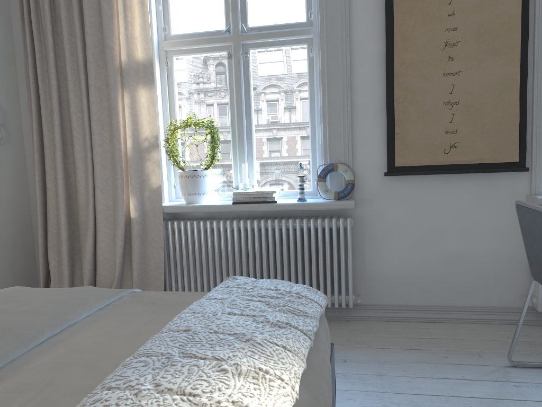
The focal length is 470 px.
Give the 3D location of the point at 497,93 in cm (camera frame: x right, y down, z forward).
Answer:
(127, -66, 262)

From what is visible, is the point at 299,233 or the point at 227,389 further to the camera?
the point at 299,233

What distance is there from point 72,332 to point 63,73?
2.13 meters

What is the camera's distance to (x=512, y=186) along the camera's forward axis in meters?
2.70

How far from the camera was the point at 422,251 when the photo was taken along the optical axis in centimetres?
284

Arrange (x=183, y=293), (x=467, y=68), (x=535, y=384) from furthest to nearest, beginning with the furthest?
1. (x=467, y=68)
2. (x=535, y=384)
3. (x=183, y=293)

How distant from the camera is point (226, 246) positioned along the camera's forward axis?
9.72 feet

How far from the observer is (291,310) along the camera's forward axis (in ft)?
4.44

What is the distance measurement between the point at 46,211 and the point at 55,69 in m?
0.89

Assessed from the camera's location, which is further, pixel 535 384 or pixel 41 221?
pixel 41 221

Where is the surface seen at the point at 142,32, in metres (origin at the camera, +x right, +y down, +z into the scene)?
(-0.76, -1.06, 2.76)

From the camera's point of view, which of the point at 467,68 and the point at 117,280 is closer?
the point at 467,68

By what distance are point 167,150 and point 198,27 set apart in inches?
32.7

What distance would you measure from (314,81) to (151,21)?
1.10m

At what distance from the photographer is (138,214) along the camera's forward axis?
114 inches

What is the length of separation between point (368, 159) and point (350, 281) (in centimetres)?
74

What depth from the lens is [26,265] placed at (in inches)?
129

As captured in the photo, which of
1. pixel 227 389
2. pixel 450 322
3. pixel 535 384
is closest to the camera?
pixel 227 389

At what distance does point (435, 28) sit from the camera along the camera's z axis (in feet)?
8.65

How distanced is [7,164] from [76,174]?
574 mm

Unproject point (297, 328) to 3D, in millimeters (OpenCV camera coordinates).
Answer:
(71, 306, 1239)

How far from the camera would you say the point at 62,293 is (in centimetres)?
163

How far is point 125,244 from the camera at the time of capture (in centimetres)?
296
